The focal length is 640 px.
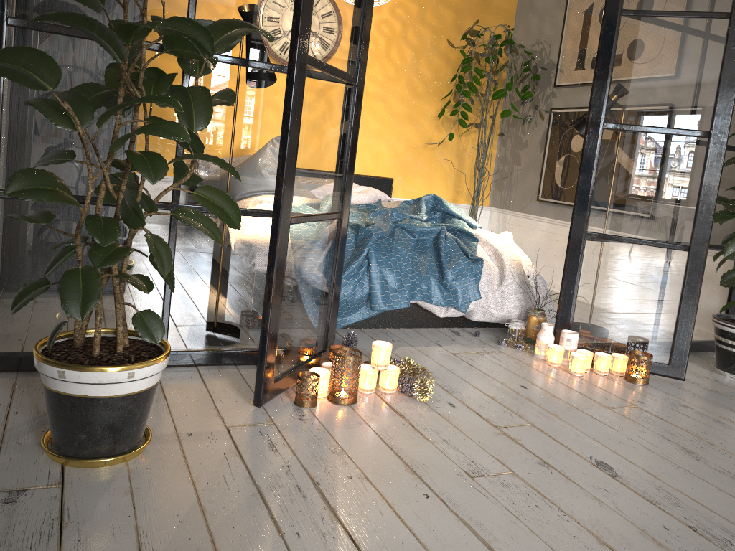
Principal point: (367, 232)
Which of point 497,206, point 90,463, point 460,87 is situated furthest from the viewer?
point 497,206

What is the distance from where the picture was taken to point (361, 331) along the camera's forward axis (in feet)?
11.1

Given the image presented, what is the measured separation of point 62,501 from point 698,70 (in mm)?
3100

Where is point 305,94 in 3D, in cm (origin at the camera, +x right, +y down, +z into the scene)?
(-21, -47, 218)

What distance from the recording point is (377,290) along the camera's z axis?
10.6ft

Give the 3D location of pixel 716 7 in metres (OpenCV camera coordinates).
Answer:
(1.64, -1.06, 2.98)

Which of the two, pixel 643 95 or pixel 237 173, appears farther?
pixel 643 95

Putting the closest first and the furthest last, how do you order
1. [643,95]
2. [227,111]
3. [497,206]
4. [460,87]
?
1. [227,111]
2. [643,95]
3. [460,87]
4. [497,206]

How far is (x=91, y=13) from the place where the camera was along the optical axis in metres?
2.21

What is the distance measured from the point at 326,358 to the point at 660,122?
1970 mm

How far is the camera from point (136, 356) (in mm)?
1802

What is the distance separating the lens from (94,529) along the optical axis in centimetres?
144

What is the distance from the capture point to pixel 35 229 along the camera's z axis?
224 cm

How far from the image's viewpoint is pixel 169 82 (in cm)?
182

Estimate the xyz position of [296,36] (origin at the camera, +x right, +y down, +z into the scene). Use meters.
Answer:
(-0.23, -0.63, 2.06)

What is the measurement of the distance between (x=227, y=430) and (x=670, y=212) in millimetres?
2332

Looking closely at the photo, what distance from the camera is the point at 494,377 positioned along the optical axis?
9.39 feet

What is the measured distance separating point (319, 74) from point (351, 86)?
1.04ft

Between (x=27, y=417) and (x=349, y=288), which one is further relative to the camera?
(x=349, y=288)

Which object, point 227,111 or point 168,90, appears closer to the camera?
point 168,90

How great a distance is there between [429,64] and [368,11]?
327 centimetres

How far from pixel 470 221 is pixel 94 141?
7.66 feet

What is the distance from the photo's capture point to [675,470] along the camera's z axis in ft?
6.94
